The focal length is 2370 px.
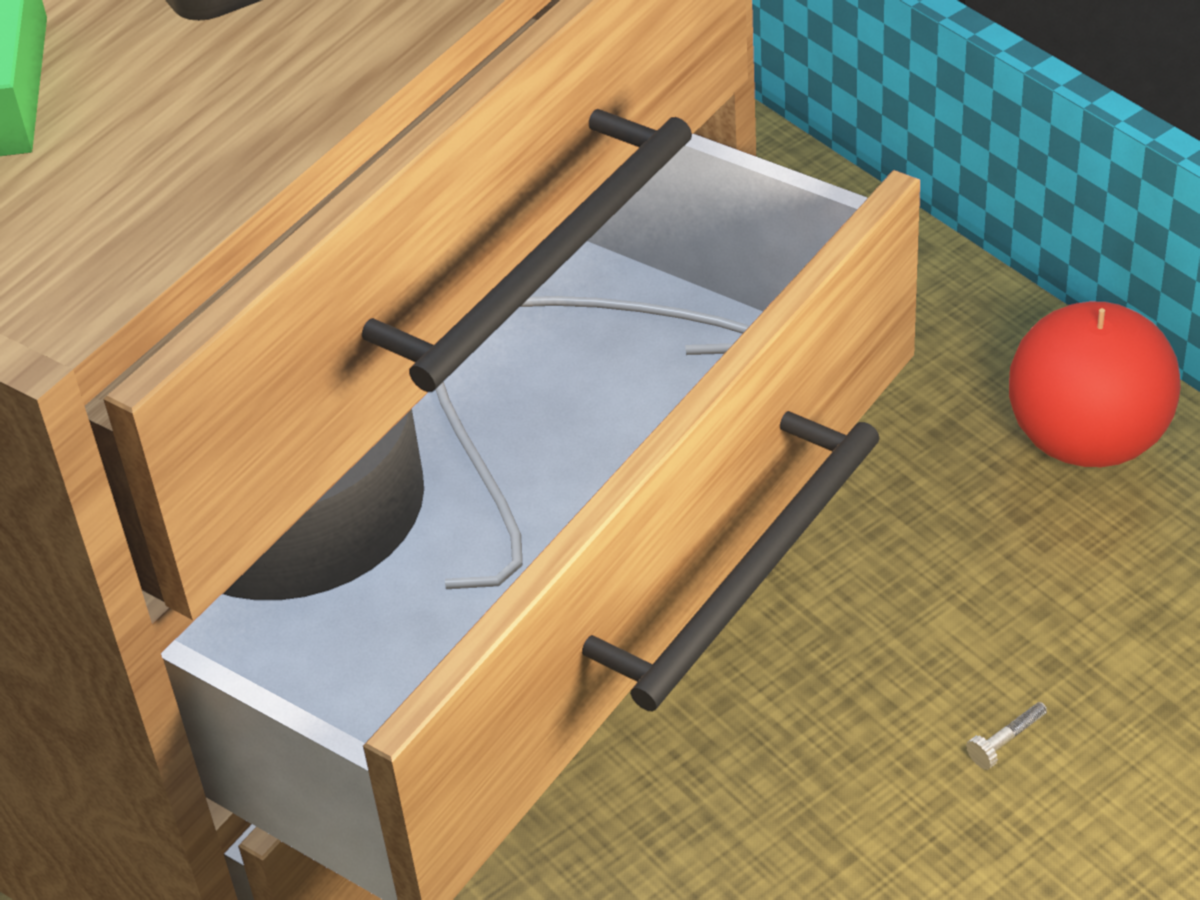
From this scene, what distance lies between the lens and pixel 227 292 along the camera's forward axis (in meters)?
0.728

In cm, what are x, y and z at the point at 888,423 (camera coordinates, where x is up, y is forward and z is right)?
(1.3, 114.3, 13.9)

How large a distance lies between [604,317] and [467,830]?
0.287m

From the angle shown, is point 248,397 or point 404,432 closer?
point 248,397

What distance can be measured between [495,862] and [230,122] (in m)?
0.359

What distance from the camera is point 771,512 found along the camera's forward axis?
0.922 meters

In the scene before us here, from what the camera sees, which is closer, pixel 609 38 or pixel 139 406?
pixel 139 406

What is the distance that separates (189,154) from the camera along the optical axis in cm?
75.1

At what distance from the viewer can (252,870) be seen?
0.865m

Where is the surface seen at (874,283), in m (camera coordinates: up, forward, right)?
(0.065, 0.922, 0.107)

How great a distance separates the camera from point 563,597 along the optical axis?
31.36 inches

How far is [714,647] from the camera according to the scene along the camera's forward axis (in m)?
1.052

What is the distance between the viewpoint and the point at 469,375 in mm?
996

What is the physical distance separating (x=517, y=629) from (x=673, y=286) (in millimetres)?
288

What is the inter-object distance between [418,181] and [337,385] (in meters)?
0.072

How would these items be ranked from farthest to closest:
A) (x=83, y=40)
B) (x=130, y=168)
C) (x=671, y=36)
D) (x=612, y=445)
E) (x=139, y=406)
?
(x=612, y=445), (x=671, y=36), (x=83, y=40), (x=130, y=168), (x=139, y=406)

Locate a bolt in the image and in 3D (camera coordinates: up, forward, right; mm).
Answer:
(989, 746), at (-123, 986, 162)

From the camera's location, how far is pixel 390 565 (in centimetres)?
92.3
